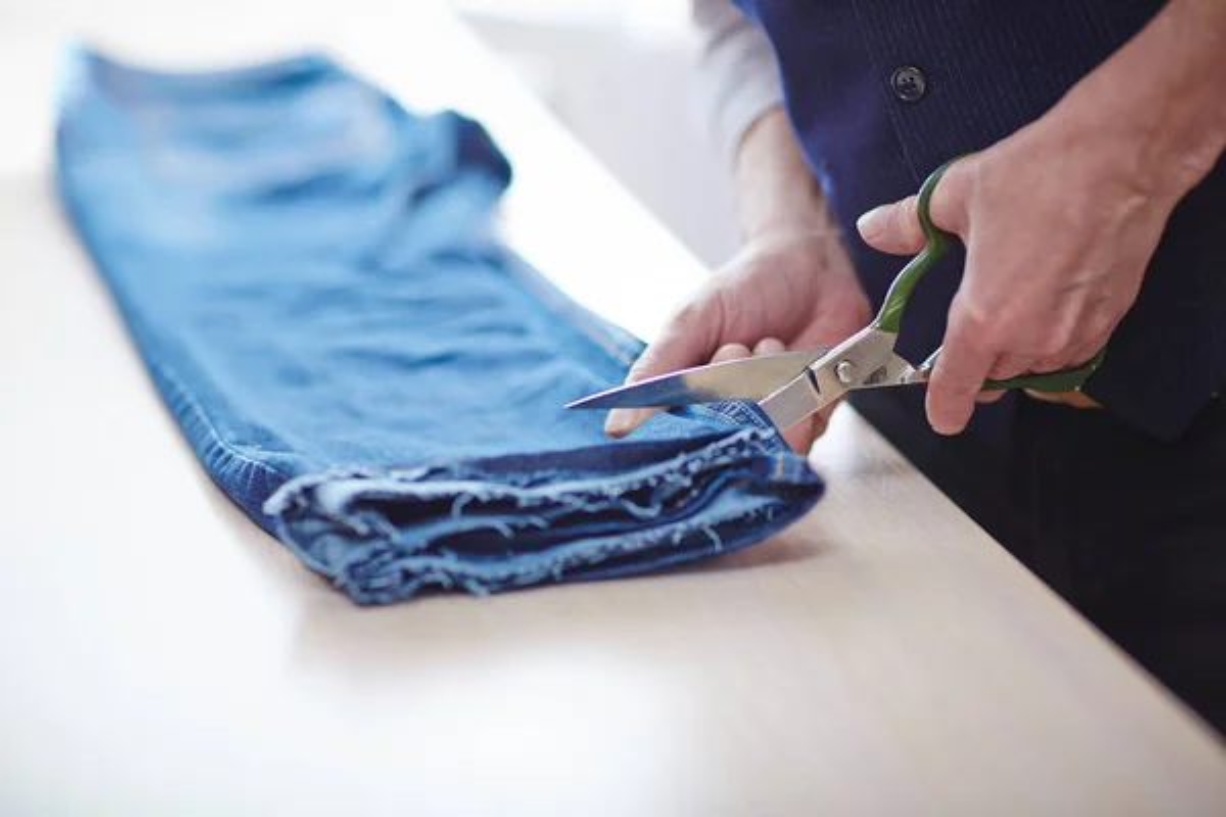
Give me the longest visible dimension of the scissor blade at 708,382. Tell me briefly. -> I make the scissor blade at 708,382 about 10.1 centimeters.
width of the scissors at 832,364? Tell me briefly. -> Maybe 9.0 centimeters.
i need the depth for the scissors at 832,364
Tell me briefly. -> Close to 79.3 centimeters.
